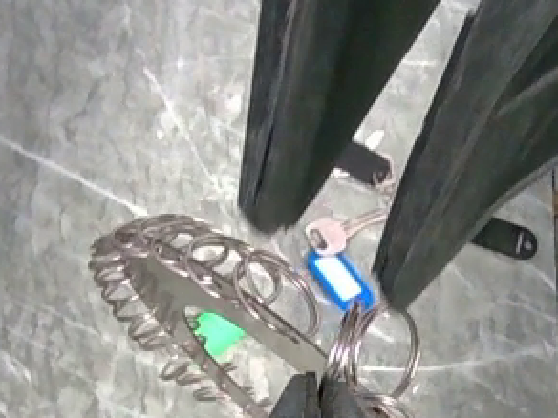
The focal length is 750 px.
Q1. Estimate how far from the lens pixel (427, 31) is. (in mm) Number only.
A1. 517

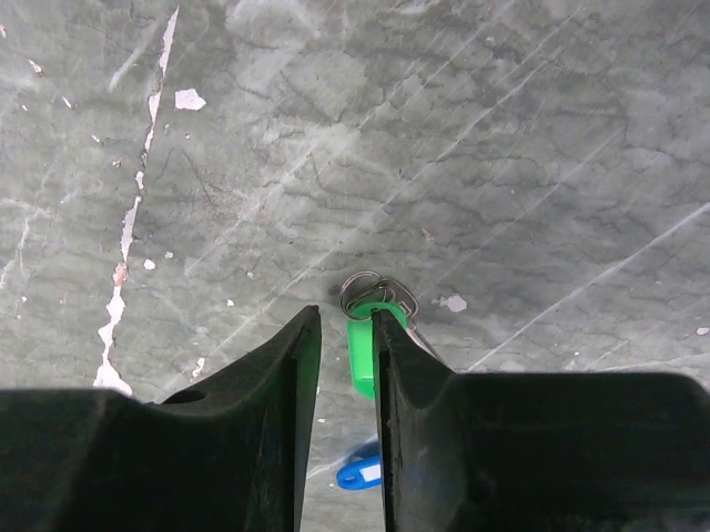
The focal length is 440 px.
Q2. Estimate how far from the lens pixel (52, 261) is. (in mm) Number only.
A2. 153

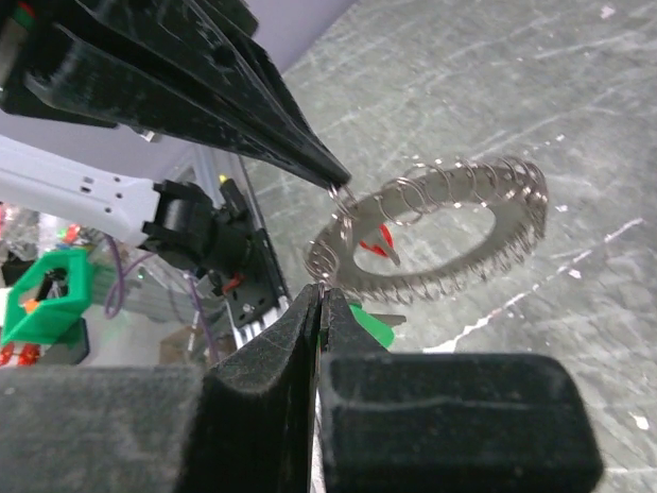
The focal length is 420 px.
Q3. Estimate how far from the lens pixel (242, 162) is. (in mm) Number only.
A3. 657

